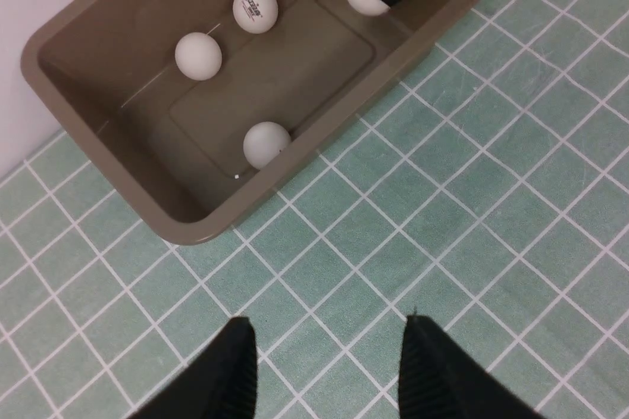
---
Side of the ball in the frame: left.
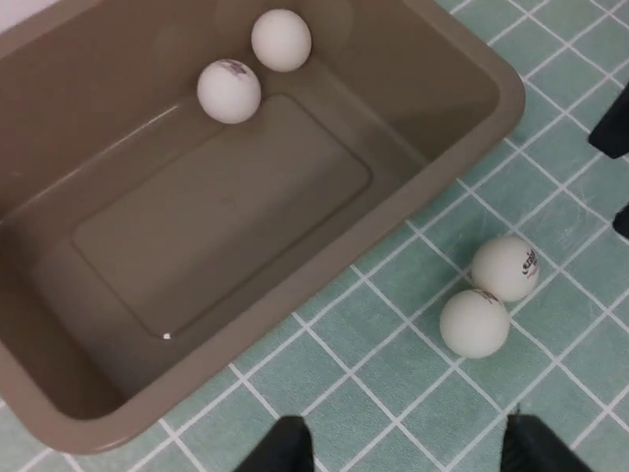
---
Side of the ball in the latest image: right.
